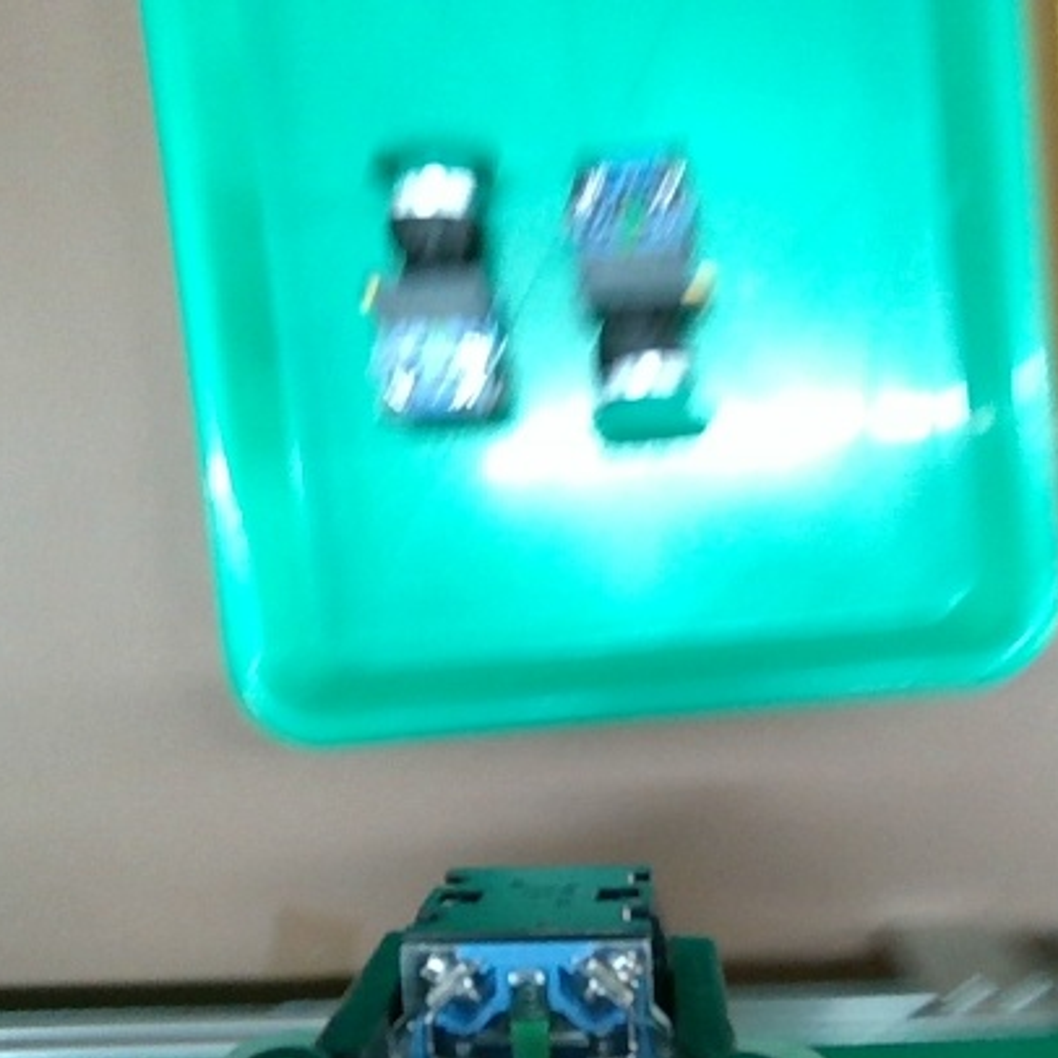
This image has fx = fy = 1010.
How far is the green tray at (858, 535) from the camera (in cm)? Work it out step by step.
Actual size ≈ 25.1 cm
Edges: (192, 375), (1047, 311)
Size in the image = √((1047 - 192)² + (375 - 311)²) = 857 px
Depth = focal length · actual size / size in the image = 1010 · 25.1 / 857 = 29.6 cm
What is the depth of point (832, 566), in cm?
31.6
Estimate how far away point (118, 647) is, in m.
0.338
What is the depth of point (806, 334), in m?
0.312
